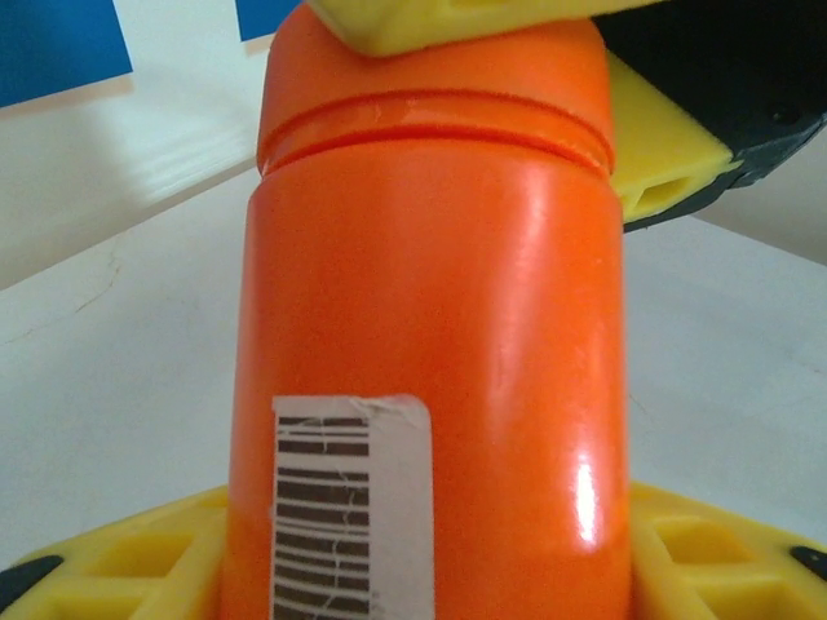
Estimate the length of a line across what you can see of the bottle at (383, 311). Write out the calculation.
True size ≈ 4.7 cm
Endpoints: (240, 311), (623, 311)
Size in pixels = 623 − 240 = 383 px
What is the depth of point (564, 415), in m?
0.054
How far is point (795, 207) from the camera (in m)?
0.576
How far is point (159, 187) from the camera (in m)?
0.522
